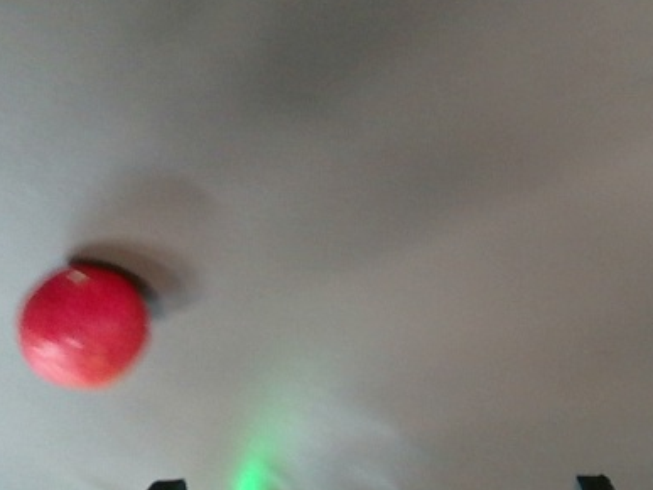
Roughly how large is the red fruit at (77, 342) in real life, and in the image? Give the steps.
Real size ≈ 7.6 cm
Edges: (64, 385), (103, 267)
Size in the image = √((103 − 64)² + (385 − 267)²) = 124 px
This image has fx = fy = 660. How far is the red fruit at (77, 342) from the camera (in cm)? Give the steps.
Depth = focal length × real size ÷ size in the image = 660 × 7.6 ÷ 124 = 40.5 cm
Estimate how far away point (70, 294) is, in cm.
38.8
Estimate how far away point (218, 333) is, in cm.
47.5
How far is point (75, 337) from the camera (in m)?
0.384
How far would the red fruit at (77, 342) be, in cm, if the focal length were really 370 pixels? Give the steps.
Depth = focal length × real size ÷ size in the image = 370 × 7.6 ÷ 124 = 22.7 cm
